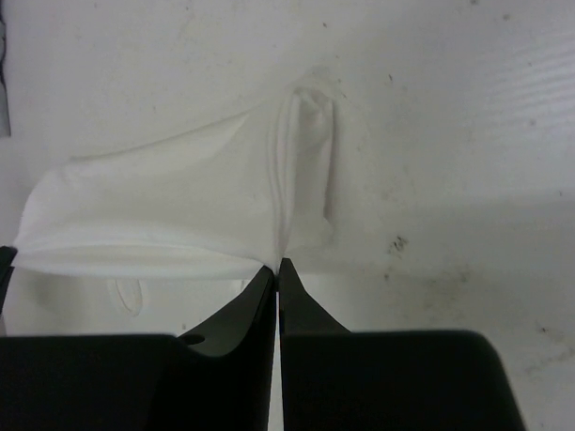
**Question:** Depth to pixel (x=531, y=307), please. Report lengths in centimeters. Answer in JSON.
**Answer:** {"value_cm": 14.9}

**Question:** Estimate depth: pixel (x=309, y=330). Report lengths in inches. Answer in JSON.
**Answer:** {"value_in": 3.1}

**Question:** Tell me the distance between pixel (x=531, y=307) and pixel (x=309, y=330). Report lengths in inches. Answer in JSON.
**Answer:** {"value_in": 4.7}

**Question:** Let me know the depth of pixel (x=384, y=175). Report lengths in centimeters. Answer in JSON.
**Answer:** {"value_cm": 18.2}

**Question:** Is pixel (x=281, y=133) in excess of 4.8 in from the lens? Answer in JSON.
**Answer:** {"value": true}

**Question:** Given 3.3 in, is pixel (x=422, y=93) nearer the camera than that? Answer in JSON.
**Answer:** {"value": false}

